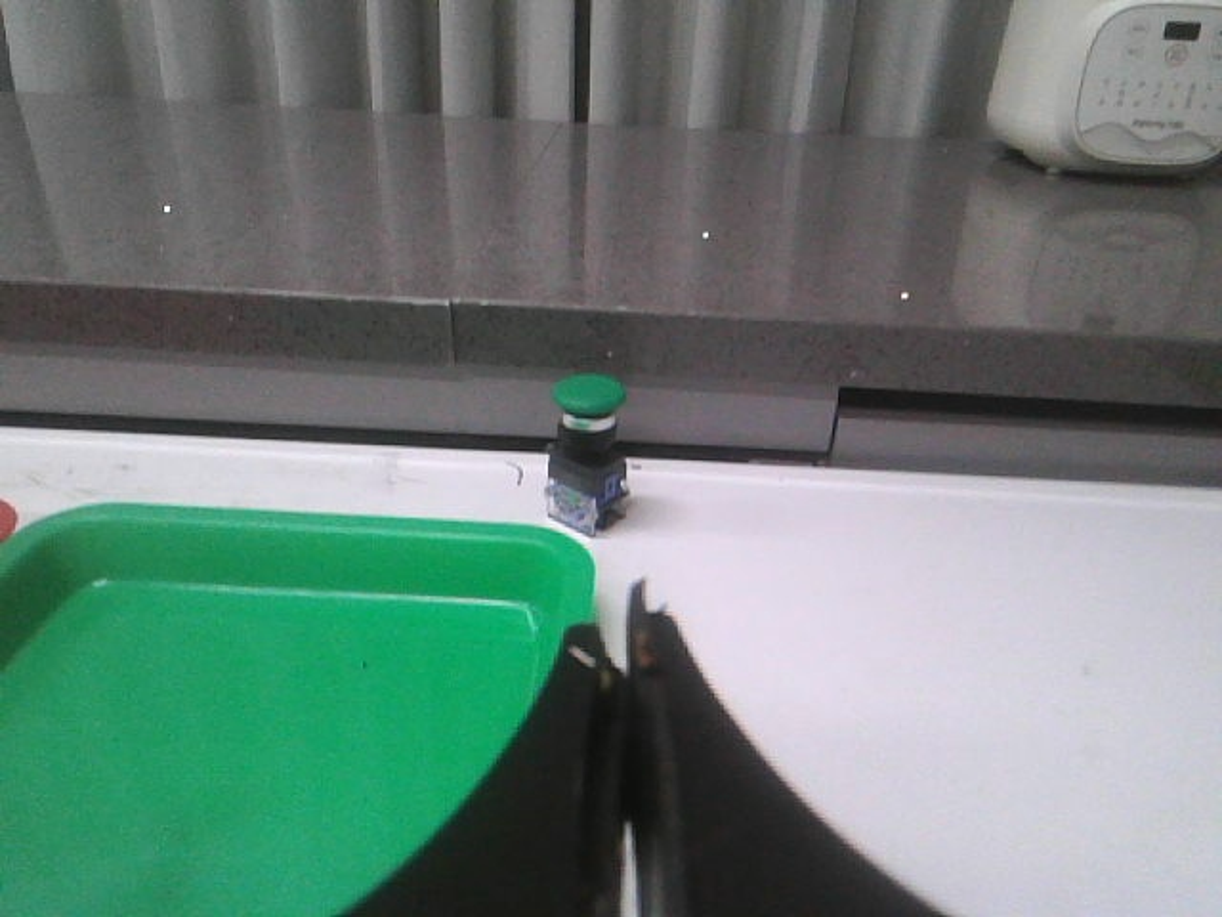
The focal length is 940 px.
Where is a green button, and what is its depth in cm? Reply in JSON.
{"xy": [587, 392], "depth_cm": 47.6}
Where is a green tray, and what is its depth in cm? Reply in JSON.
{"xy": [252, 702], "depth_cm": 37.5}
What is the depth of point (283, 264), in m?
0.570
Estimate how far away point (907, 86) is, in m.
1.073
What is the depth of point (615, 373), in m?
0.540
